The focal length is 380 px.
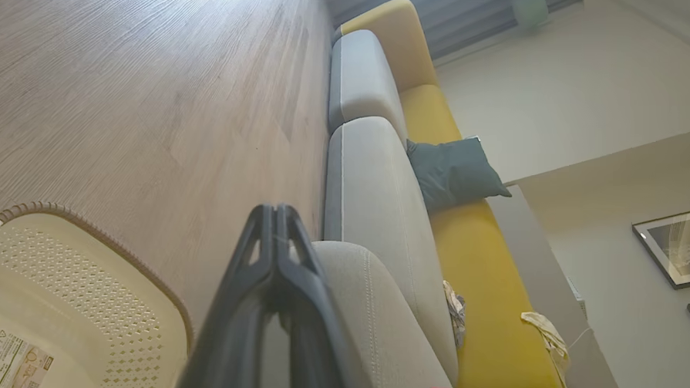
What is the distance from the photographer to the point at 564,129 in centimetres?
253.6

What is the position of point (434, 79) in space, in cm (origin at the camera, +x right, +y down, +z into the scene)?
(66.5, -87.1, 295.4)

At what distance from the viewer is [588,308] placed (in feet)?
6.591

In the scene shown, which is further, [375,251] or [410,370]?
[375,251]

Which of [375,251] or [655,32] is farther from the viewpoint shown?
[655,32]

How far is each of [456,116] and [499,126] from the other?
35.4cm

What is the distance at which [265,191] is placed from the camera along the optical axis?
1.124 metres

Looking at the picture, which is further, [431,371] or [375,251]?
[375,251]

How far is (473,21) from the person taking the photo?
136.48 inches

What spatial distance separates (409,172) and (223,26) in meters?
0.988

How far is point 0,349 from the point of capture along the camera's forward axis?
0.370 m

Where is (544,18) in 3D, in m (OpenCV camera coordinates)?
(1.659, -1.475, 3.330)

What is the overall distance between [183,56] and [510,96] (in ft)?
8.674

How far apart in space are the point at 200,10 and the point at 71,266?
89.3cm

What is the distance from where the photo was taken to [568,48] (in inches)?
120.99

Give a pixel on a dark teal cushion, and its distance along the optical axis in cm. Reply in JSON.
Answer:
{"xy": [457, 170], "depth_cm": 203.5}

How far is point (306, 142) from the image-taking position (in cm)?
160.8

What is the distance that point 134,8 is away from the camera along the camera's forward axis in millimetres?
751
